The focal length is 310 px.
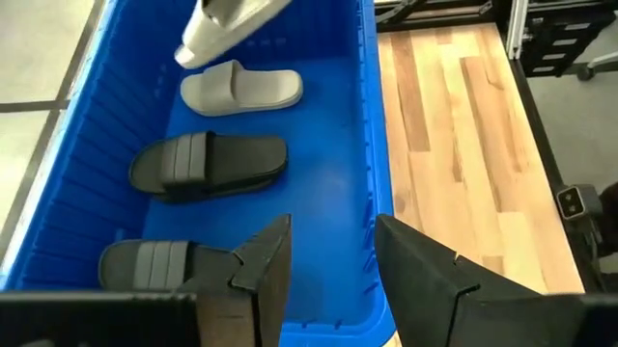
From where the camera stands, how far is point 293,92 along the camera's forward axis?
24.43 inches

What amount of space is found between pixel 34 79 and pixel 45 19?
1.889 ft

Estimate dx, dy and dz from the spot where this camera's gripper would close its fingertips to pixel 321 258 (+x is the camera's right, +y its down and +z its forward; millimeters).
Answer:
(7, 116, 403)

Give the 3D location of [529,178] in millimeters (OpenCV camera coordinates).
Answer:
(371, 4, 525)

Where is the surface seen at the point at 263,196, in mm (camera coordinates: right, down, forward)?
(-87, 36, 570)

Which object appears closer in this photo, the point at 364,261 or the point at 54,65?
the point at 364,261

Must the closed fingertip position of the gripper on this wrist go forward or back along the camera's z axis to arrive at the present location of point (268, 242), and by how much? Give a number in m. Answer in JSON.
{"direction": "back", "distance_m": 0.028}

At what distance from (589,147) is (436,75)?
4.055 ft

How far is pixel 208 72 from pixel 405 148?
1.382 ft

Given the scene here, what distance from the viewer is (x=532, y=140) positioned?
1.810 feet

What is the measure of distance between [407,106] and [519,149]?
0.685 feet

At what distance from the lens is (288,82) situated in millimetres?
631

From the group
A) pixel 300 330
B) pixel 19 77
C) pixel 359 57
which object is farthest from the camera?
pixel 19 77

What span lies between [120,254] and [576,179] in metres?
1.672

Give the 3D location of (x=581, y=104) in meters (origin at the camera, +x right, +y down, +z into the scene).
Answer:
(1.283, -0.341, 1.464)

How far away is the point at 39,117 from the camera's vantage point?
1.874 meters

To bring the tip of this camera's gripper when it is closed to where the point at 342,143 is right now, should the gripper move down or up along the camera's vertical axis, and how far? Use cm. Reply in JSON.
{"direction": "up", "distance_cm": 8.2}

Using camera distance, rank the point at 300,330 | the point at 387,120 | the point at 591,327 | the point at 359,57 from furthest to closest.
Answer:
the point at 387,120
the point at 359,57
the point at 300,330
the point at 591,327

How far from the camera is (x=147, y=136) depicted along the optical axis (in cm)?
58.3

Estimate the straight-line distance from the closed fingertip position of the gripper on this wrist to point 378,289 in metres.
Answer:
0.236

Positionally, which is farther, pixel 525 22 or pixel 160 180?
pixel 525 22

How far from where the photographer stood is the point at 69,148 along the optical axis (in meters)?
0.423

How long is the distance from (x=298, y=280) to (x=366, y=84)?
317mm

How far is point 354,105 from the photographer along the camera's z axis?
579 mm

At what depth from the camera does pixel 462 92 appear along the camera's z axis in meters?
0.609

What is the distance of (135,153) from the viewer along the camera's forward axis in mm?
548

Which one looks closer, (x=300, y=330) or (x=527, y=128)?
(x=300, y=330)
